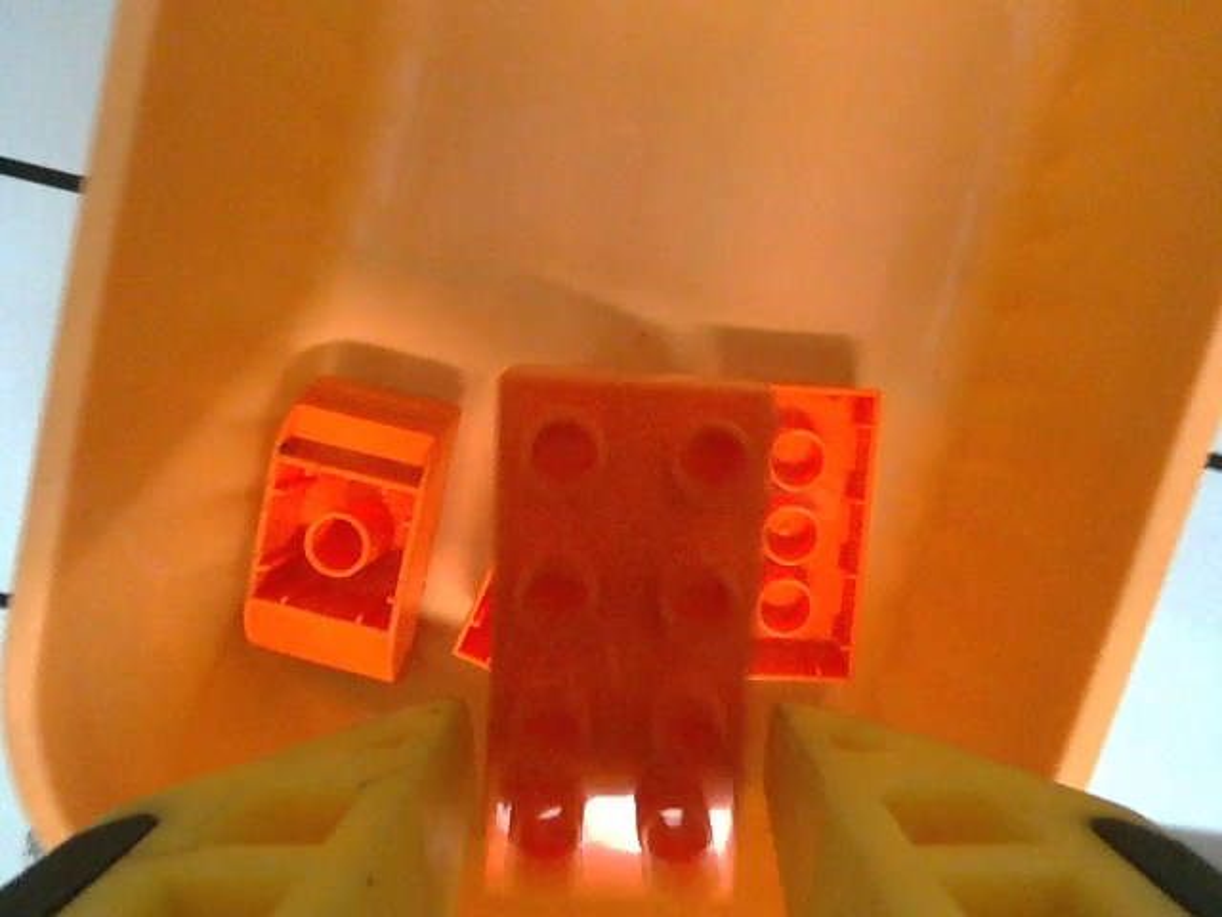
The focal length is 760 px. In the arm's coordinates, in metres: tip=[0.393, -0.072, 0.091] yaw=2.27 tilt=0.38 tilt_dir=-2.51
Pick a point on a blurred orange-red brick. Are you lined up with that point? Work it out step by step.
Blurred orange-red brick: at (615, 574)
Spot straight below the gripper: (618, 738)
Gap right in the image: about -0.001 m
Gap up in the image: about 0.023 m
Image right, in the arm's axes = (cos(yaw), sin(yaw)) = (cos(2.27), sin(2.27)) = (-0.644, 0.765)
Image up, in the arm's axes = (-sin(yaw), cos(yaw)) = (-0.765, -0.644)
Move = gap right * image right + gap up * image up = -0.001 * (-0.644, 0.765) + 0.023 * (-0.765, -0.644) = (-0.017, -0.016) m
New position = tip + move = (0.393, -0.072) + (-0.017, -0.016) = (0.376, -0.088) m
Length of the move = sqrt((-0.017)^2 + (-0.016)^2) = 0.023 m
Lined up (within 0.02 m)? 0.023 >= 0.02, so no
